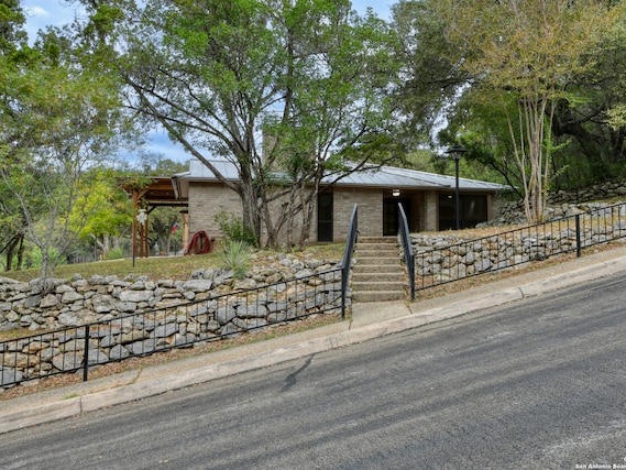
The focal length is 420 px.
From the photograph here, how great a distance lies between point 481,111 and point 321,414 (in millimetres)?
14988

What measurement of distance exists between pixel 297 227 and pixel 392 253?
754 cm

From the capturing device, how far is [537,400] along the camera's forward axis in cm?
345

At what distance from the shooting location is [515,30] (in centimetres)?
1059

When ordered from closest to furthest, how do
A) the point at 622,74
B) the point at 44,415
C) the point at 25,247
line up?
the point at 44,415
the point at 622,74
the point at 25,247

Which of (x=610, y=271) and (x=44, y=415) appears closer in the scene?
(x=44, y=415)

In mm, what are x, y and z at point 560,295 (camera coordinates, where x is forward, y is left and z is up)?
(6540, -3889, -950)

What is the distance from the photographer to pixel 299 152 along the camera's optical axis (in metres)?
11.1

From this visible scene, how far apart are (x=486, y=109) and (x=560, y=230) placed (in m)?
7.63

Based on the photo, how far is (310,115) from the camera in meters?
11.1

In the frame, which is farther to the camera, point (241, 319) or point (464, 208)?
point (464, 208)

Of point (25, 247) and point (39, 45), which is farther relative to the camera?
point (25, 247)

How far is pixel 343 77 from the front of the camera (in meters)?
11.4

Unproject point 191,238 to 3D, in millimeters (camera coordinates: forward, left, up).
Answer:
(17013, 4889, -133)

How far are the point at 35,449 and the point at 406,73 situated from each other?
16334 mm

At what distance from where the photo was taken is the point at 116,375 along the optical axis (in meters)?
6.66

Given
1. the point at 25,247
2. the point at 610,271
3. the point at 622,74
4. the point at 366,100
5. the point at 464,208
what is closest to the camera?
the point at 610,271

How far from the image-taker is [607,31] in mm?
11218

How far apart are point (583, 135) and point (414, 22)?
10001 millimetres

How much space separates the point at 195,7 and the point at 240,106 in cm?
295

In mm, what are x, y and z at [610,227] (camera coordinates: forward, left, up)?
(9947, -7107, 184)

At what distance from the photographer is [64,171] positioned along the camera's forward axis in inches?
390

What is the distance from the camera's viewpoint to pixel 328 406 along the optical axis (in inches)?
160
